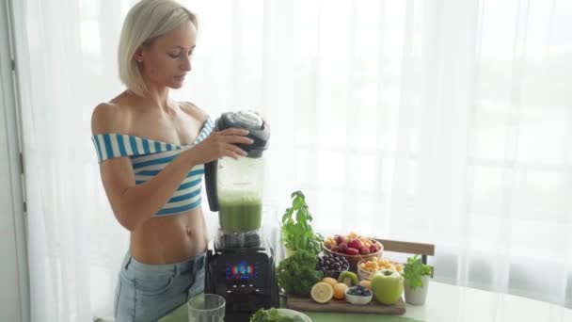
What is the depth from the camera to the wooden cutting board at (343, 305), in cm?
141.4
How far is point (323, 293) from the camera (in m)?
1.423
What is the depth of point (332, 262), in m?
1.539
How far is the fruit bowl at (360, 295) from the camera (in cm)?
141.6
